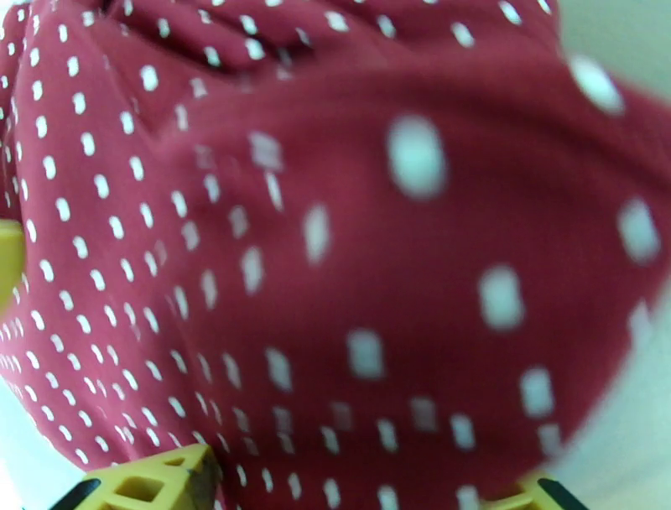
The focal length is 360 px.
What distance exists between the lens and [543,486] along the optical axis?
59 mm

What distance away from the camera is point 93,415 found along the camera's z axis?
10.9 centimetres

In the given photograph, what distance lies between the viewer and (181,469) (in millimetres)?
70

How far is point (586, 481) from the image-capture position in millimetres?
69

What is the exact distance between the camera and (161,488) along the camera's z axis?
62 millimetres
